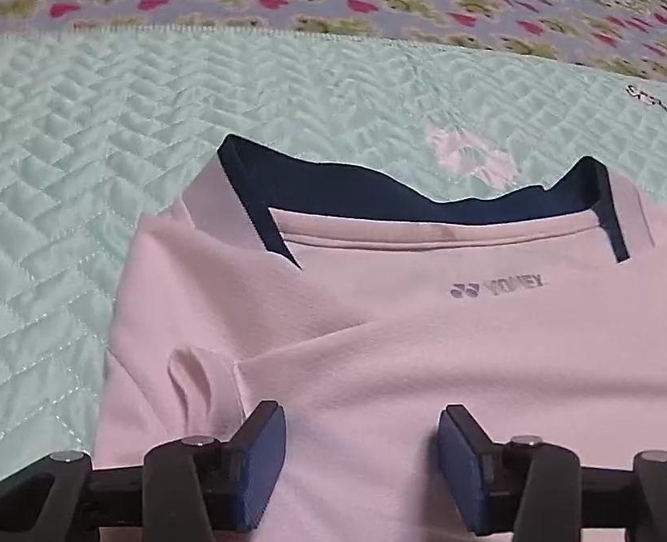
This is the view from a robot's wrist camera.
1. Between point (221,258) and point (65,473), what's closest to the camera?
Point (65,473).
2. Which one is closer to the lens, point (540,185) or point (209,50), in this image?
Point (540,185).
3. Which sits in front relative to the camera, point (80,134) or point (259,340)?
Point (259,340).
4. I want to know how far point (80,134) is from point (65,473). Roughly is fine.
22 centimeters.
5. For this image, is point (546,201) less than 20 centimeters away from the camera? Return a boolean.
False
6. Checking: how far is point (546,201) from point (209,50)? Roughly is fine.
23 centimeters.
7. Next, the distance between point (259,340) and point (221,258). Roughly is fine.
3 centimeters.
